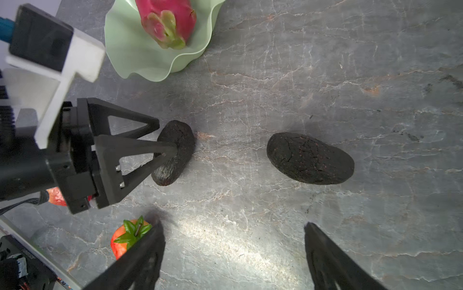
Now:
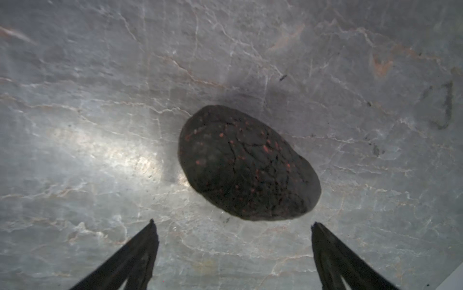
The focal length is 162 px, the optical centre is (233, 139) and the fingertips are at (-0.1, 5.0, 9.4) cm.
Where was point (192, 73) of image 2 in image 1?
[267, 129]
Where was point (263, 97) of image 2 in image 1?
[304, 128]
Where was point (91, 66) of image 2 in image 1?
[231, 139]
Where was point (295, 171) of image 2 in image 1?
[327, 156]
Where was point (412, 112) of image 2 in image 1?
[426, 103]
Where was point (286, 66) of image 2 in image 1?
[311, 111]
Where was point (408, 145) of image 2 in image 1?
[447, 125]
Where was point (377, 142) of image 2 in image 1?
[408, 131]
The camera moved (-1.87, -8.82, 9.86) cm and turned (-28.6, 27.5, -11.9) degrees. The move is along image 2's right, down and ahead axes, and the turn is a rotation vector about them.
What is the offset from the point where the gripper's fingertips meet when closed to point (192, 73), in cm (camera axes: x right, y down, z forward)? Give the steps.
Match in image 1: (267, 129)
Lens distortion: small
Without the rotation = (267, 129) rotated by (28.6, -27.5, 11.9) degrees = (197, 35)
Disparity in y = 35 - 73 = -38 px
Pixels from centre = 35 - 139 = -104 px
Depth = (focal length × move down - pixels from centre × move ahead) / disparity = (162 × (-8.82) - (-104) × 9.86) / (-38) = (-1428.84 - (-1025.44)) / (-38) = -403.4 / (-38) = 10.6 cm
Right of the camera ≈ -2.6 cm
Down from the camera ≈ -4.0 cm
From the fingertips = (right, down, depth) - fingertips = (-2.6, -4.0, 10.6) - (-0.1, 5.0, 9.4) = (-2.5, -9.0, 1.2) cm
Would closing now pinch that exact spot? no
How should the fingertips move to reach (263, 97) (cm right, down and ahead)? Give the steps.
Match in image 1: (304, 128)
Lens distortion: small
Without the rotation = (304, 128) rotated by (28.6, -27.5, 11.9) degrees = (235, 49)
Disparity in y = 49 - 97 = -48 px
Pixels from centre = 49 - 139 = -90 px
Depth = (focal length × move down - pixels from centre × move ahead) / disparity = (162 × (-8.82) - (-90) × 9.86) / (-48) = (-1428.84 - (-887.4)) / (-48) = -541.44 / (-48) = 11.3 cm
Right of the camera ≈ 2.1 cm
Down from the camera ≈ -2.7 cm
From the fingertips = (right, down, depth) - fingertips = (2.1, -2.7, 11.3) - (-0.1, 5.0, 9.4) = (2.2, -7.7, 1.9) cm
Would closing now pinch that exact spot? no
